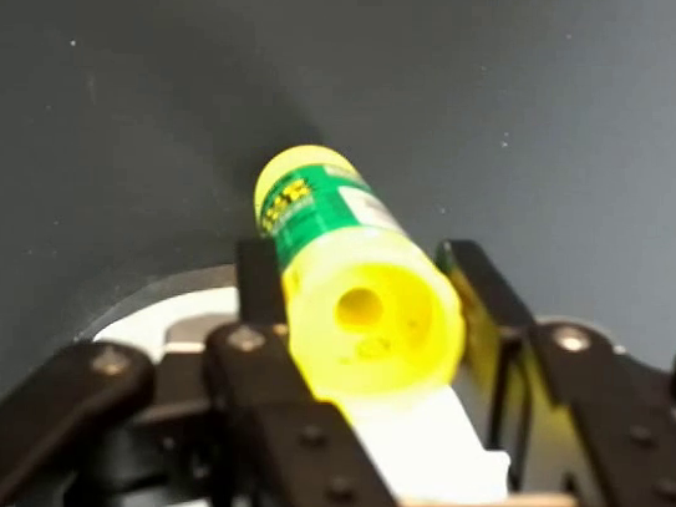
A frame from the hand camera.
### Give the depth of the spot at 278,16 relative to the camera. Round it. Tell me briefly.
Somewhere near 26 centimeters.

### Can you tell me whether the spot at 360,151 or the spot at 534,376 is closer to the camera? Tell me briefly.
The spot at 534,376 is nearer.

### The spot at 275,25 is how far from the camera? Round it. Tell me briefly.
Around 26 centimeters.

### Tell me the distance from the viewpoint to the spot at 103,329. Round it. Tell me briefly.
Close to 27 centimeters.

### Please report the distance between the lens and the spot at 97,186. Round it. Tell me briefly.
Close to 27 centimeters.

### For this image, determine the depth of the spot at 127,75. Round it. Tell me briefly.
Roughly 26 centimeters from the viewpoint.

### distance the spot at 360,151 and the spot at 278,16
Round it. Tell me briefly.
Roughly 5 centimeters in a straight line.

